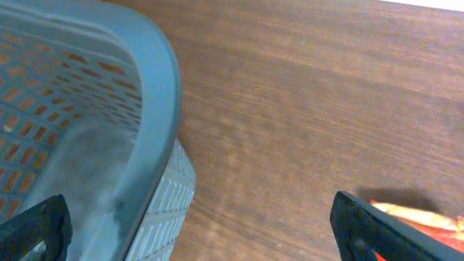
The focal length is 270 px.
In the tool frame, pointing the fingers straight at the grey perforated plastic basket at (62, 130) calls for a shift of 214mm to the left and 127mm down.
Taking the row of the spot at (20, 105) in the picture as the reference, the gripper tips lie below it.
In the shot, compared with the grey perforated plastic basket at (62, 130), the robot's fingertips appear lower.
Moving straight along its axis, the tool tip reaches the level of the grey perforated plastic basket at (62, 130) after 280mm.
